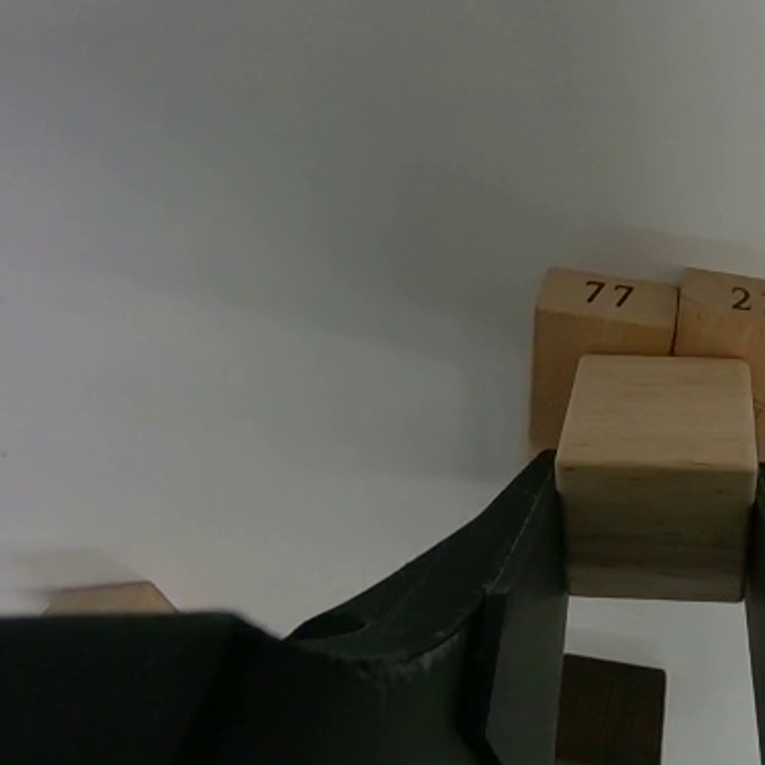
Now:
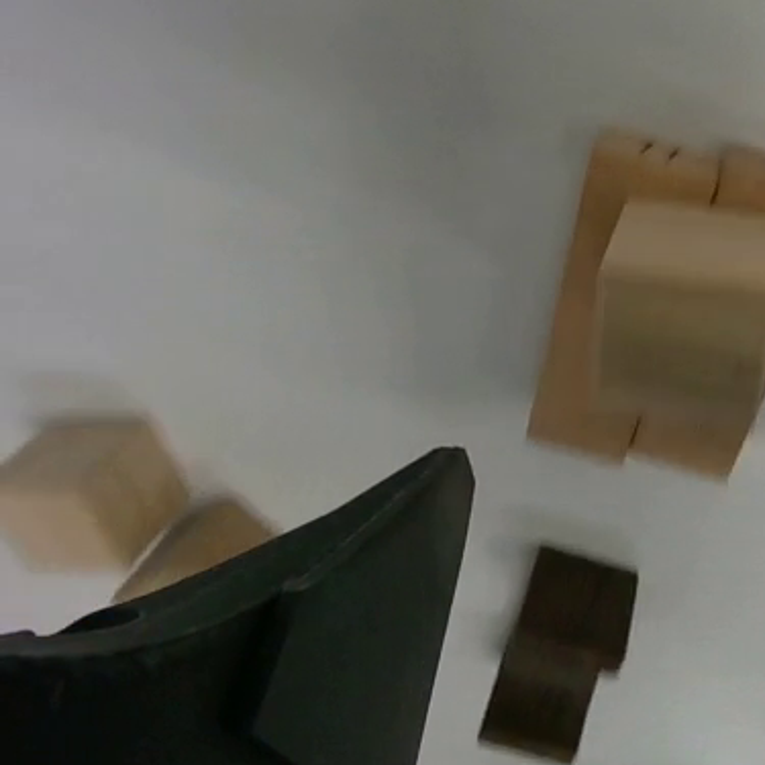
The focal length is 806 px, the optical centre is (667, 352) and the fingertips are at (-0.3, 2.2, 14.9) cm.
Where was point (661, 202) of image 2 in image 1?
[617, 357]
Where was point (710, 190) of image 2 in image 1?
[668, 339]
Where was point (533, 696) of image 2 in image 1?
out of view
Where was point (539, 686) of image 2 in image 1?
out of view
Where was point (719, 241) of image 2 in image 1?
[681, 409]
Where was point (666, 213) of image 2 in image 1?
[622, 371]
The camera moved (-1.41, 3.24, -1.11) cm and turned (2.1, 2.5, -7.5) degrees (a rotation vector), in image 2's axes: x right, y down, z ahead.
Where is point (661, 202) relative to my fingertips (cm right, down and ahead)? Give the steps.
Same point in image 1: (617, 357)
Lens distortion: small
Without the rotation = (617, 357) rotated by (-2.1, -2.5, 7.5) degrees = (579, 378)
Shift in y = 378 − 202 = 176 px
Pixels from centre = 378 − 352 = 26 px
Depth = (focal length × move down − pixels from centre × move ahead) / shift = (806 × 3.24 − 26 × (-1.11)) / 176 = (2611.44 − (-28.86)) / 176 = 2640.3 / 176 = 15.0 cm
Right of the camera = (x − centre x) × depth / focal length = (661 − 667) × 15.0 / 806 = -0.1 cm
Down from the camera = (y − centre y) × depth / focal length = (202 − 352) × 15.0 / 806 = -2.8 cm
Offset = (right, down, depth) − fingertips = (-0.1, -2.8, 15.0) − (-0.3, 2.2, 14.9) = (0.2, -5.0, 0.1) cm
Would closing now pinch that exact spot? no
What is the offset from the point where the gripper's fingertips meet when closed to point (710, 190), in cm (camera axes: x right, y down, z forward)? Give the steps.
Same point in image 1: (668, 339)
Lens distortion: small
Without the rotation = (668, 339) rotated by (-2.1, -2.5, 7.5) degrees = (633, 366)
Shift in y = 366 − 190 = 176 px
Pixels from centre = 366 − 352 = 14 px
Depth = (focal length × move down − pixels from centre × move ahead) / shift = (806 × 3.24 − 14 × (-1.11)) / 176 = (2611.44 − (-15.54)) / 176 = 2626.98 / 176 = 14.9 cm
Right of the camera = (x − centre x) × depth / focal length = (710 − 667) × 14.9 / 806 = 0.8 cm
Down from the camera = (y − centre y) × depth / focal length = (190 − 352) × 14.9 / 806 = -3.0 cm
Offset = (right, down, depth) − fingertips = (0.8, -3.0, 14.9) − (-0.3, 2.2, 14.9) = (1.1, -5.2, 0.0) cm
Would closing now pinch that exact spot? no
